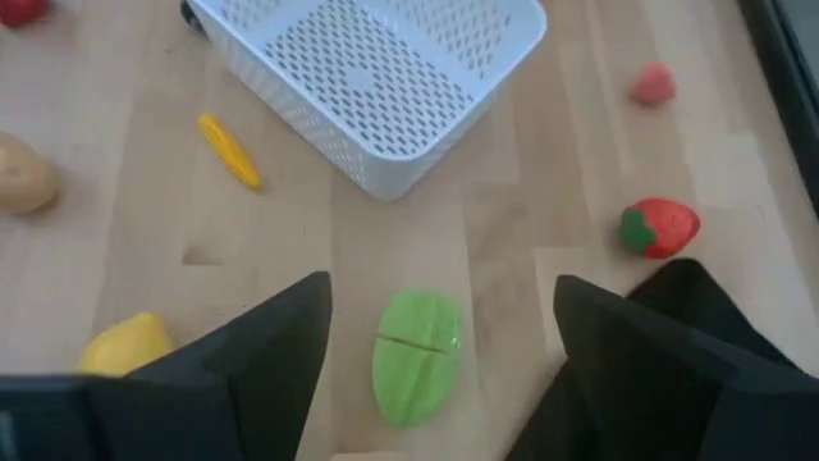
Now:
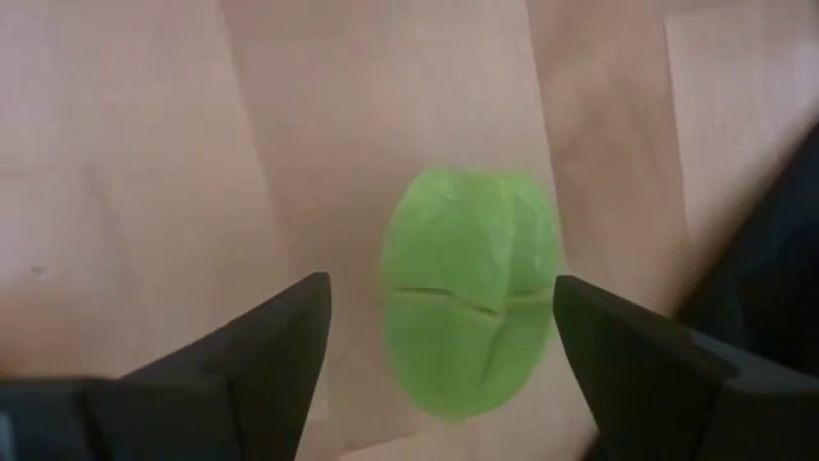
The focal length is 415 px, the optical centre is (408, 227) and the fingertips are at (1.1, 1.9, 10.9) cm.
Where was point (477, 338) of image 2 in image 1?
[414, 362]
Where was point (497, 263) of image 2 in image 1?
[426, 326]
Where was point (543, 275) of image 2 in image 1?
[456, 348]
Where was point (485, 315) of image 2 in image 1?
[418, 349]
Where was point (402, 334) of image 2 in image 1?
[378, 362]
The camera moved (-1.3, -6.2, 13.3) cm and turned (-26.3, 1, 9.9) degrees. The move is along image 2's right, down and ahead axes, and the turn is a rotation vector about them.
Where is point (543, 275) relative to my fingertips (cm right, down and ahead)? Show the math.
In image 1: (456, 348)
Lens distortion: small
With the camera's turn undone = (456, 348) rotated by (26.3, -1, -9.9) degrees = (451, 145)
Shift in y = 145 - 275 = -130 px
Pixels from centre = 145 - 227 = -82 px
Depth = (focal length · move down - pixels from centre · move ahead) / shift = (415 · (-6.2) - (-82) · 13.3) / (-130) = (-2573 - (-1090.6)) / (-130) = -1482.4 / (-130) = 11.4 cm
Right of the camera = (x - centre x) · depth / focal length = (543 - 408) · 11.4 / 415 = 3.7 cm
Down from the camera = (y - centre y) · depth / focal length = (275 - 227) · 11.4 / 415 = 1.3 cm
From the fingertips = (right, down, depth) - fingertips = (3.7, 1.3, 11.4) - (1.1, 1.9, 10.9) = (2.6, -0.6, 0.5) cm
Is that point where the fingertips would close? maybe
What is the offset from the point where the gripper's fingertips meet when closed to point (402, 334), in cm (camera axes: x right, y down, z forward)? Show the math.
In image 1: (378, 362)
Lens distortion: small
With the camera's turn undone = (378, 362) rotated by (26.3, -1, -9.9) degrees = (378, 171)
Shift in y = 171 - 334 = -163 px
Pixels from centre = 171 - 227 = -56 px
Depth = (focal length · move down - pixels from centre · move ahead) / shift = (415 · (-6.2) - (-56) · 13.3) / (-163) = (-2573 - (-744.8)) / (-163) = -1828.2 / (-163) = 11.2 cm
Right of the camera = (x - centre x) · depth / focal length = (402 - 408) · 11.2 / 415 = -0.2 cm
Down from the camera = (y - centre y) · depth / focal length = (334 - 227) · 11.2 / 415 = 2.9 cm
From the fingertips = (right, down, depth) - fingertips = (-0.2, 2.9, 11.2) - (1.1, 1.9, 10.9) = (-1.3, 1.0, 0.3) cm
Is that point where the fingertips would close? maybe
